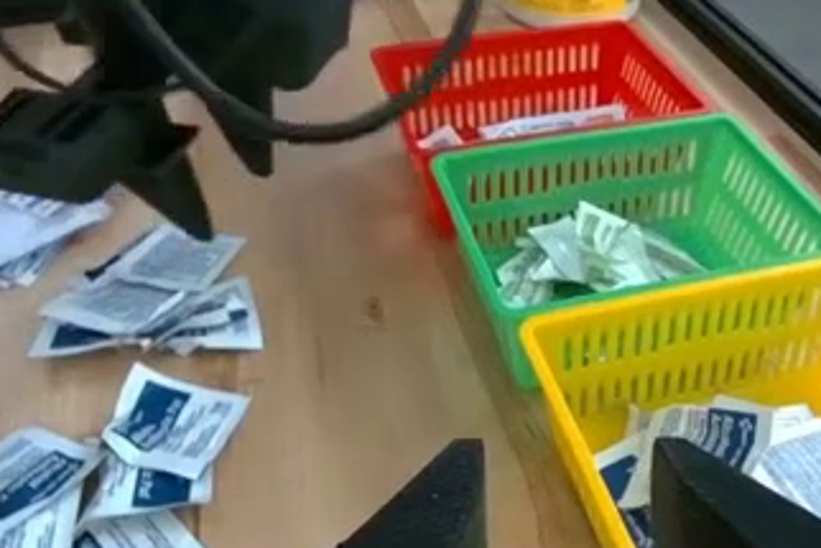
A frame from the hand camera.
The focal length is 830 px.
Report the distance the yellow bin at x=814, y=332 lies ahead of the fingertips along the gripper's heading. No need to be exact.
23 cm.
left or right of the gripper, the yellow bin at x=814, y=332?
Right.
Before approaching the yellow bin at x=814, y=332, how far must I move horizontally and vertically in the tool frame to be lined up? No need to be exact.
12 cm right / 6 cm down.
